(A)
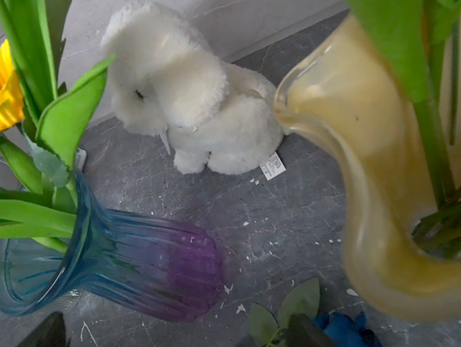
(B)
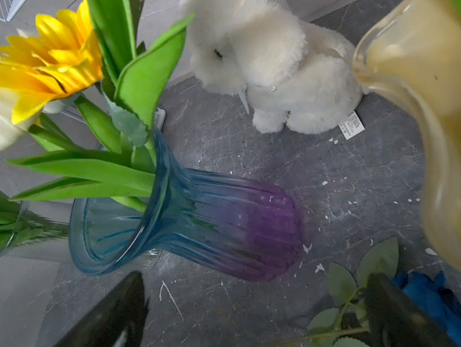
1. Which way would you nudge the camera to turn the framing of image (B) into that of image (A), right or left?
Right.
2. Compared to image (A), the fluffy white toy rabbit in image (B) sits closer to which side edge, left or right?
Right.
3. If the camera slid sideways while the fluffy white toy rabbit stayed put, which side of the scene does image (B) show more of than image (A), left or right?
Left.
